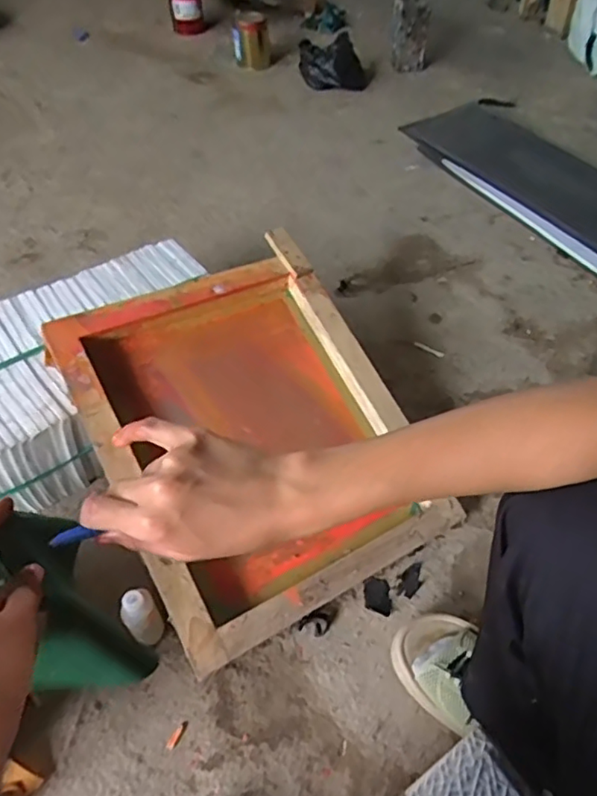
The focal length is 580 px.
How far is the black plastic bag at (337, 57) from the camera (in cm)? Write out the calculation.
Edges: (299, 69), (364, 69)
Physical span ≈ 19.0 cm
Span in the image = 364 − 299 = 65 px
Depth = focal length × physical span ÷ span in the image = 580 × 19.0 ÷ 65 = 169.5 cm
